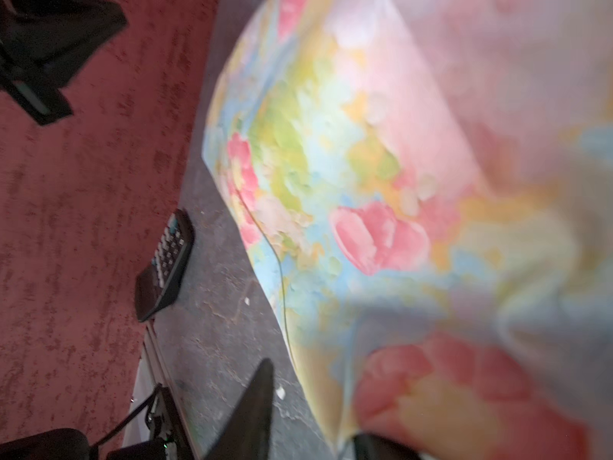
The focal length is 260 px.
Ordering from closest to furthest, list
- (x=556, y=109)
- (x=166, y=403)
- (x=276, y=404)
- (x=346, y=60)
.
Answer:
(x=556, y=109) → (x=346, y=60) → (x=276, y=404) → (x=166, y=403)

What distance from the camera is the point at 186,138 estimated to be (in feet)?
1.838

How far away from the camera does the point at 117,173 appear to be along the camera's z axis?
1.609 ft

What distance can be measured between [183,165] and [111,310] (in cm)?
30.6

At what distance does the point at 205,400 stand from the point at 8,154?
1.559ft

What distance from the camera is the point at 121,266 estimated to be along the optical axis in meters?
0.510

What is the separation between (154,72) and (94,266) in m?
0.370

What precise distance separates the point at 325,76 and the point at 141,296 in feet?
1.479

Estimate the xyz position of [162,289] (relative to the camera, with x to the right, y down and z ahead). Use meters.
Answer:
(-0.216, 0.083, 0.388)

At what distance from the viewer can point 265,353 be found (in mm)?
201

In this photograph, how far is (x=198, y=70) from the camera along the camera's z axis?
0.562 metres

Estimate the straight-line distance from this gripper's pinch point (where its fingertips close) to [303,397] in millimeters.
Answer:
81

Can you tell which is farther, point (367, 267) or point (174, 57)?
point (174, 57)

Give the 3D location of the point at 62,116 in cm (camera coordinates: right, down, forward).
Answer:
(-21.4, -9.3, 22.5)

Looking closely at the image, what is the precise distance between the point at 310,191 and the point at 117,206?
51.7 centimetres

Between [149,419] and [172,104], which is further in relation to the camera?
[172,104]

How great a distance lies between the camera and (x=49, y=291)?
0.449m

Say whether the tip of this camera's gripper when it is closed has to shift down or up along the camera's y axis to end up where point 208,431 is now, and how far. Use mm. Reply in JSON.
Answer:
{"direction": "down", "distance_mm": 135}

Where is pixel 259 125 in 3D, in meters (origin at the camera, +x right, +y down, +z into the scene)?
(-0.027, -0.056, 0.147)

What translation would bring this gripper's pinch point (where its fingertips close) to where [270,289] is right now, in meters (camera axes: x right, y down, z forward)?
(-0.025, -0.012, 0.076)

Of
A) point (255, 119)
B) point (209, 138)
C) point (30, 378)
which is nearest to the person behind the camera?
point (255, 119)

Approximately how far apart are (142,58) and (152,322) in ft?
1.589

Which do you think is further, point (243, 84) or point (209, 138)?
point (209, 138)

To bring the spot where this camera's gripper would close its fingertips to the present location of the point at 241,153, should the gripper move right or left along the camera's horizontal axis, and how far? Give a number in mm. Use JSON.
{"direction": "left", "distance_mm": 42}

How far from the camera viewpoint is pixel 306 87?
112 millimetres

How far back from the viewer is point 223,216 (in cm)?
31.2

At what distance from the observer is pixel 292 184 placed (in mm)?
135
